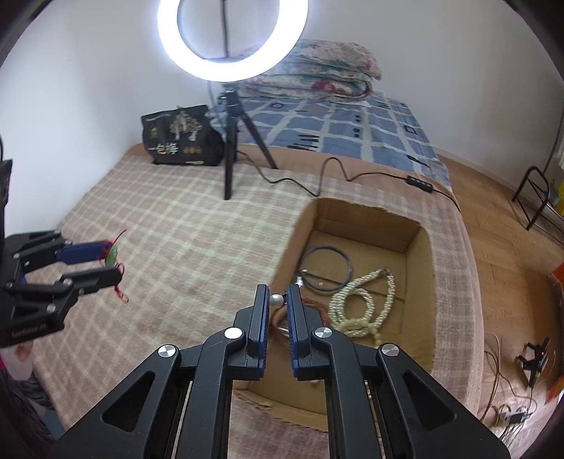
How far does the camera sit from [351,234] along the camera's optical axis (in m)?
0.305

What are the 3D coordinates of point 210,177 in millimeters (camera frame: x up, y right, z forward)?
(124, -146, 448)

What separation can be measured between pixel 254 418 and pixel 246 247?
0.233 meters

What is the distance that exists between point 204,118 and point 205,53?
16.5 cm

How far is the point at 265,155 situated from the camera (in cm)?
42.9

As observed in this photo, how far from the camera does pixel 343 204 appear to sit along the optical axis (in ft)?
0.934

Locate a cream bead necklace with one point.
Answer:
(363, 304)

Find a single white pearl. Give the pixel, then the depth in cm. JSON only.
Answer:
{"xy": [276, 300], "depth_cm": 14.6}

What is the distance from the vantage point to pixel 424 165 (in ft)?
1.632

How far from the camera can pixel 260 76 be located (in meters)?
0.864

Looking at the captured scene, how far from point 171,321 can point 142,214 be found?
0.250 m

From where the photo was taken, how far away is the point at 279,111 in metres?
0.777

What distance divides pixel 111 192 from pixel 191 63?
397mm

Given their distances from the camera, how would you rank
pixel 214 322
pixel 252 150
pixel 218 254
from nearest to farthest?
1. pixel 214 322
2. pixel 218 254
3. pixel 252 150

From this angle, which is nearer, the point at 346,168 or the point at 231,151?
the point at 231,151

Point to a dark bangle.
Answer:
[326,263]

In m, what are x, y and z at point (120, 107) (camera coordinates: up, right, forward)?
(0.420, -0.519, 0.480)

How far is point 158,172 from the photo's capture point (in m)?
0.489

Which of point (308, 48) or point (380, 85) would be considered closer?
point (308, 48)

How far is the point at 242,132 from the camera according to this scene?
630 mm
